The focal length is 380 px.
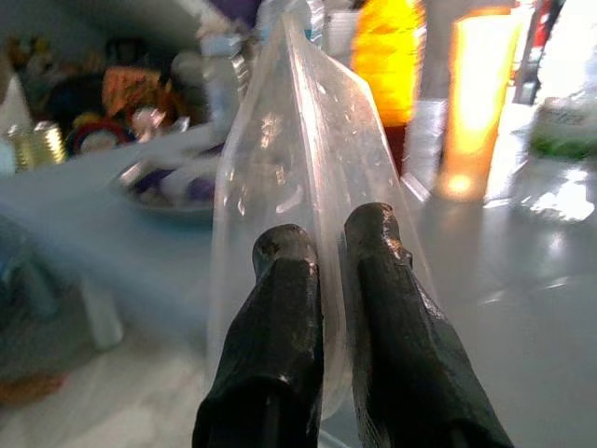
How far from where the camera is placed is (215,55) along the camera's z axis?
0.45 m

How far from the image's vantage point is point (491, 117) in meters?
0.32

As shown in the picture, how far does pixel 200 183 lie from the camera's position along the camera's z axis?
315 mm

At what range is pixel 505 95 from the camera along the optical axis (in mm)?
312

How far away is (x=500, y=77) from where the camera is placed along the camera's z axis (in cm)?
30.3

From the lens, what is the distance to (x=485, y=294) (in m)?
0.22

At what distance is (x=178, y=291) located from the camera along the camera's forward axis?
0.24 m

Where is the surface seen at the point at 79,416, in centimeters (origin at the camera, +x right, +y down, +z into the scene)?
(-56.4, 50.1, 96.9)

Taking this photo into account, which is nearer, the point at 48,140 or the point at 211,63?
the point at 211,63

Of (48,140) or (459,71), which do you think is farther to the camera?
(48,140)

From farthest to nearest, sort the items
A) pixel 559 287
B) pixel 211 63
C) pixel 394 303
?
pixel 211 63 → pixel 559 287 → pixel 394 303

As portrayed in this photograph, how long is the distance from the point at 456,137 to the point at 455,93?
1.52 inches

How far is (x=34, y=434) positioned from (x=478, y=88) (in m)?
1.20

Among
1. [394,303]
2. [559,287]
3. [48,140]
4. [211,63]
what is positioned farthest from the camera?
[48,140]

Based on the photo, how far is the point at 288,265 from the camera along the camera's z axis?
0.07 metres

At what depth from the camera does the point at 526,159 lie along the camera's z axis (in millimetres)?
327

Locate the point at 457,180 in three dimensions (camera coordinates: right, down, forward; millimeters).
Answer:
(150, -39, 355)

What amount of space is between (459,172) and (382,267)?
0.31 meters

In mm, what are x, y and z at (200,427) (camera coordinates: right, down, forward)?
(-15, 32, 58)

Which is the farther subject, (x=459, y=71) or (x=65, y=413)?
(x=65, y=413)

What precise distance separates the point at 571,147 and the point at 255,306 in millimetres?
321

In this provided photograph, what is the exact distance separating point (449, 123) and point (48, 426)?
3.768ft

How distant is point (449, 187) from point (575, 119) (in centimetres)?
10.7
